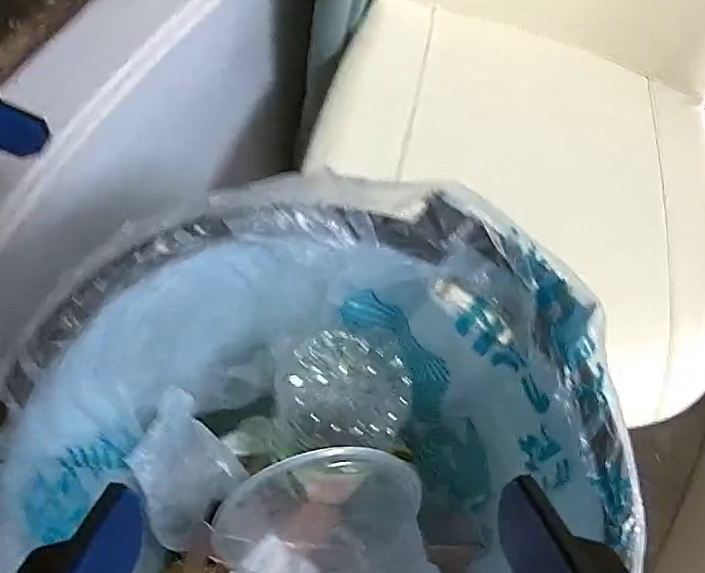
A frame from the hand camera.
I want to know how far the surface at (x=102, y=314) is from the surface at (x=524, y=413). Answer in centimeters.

The segment joining the surface at (x=102, y=314) and the surface at (x=524, y=413) has a length of 16.7 centimeters.

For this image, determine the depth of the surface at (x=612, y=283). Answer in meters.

From the viewpoint of this photo, the surface at (x=612, y=283) is 0.489 meters away.

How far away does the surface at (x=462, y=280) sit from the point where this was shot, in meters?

From the lens, the surface at (x=462, y=280) is about 0.205 meters away.

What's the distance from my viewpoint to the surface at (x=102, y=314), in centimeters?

The surface at (x=102, y=314) is at a depth of 18.7 centimeters.

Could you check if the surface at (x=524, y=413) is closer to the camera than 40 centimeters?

Yep

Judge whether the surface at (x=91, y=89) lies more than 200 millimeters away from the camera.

Yep

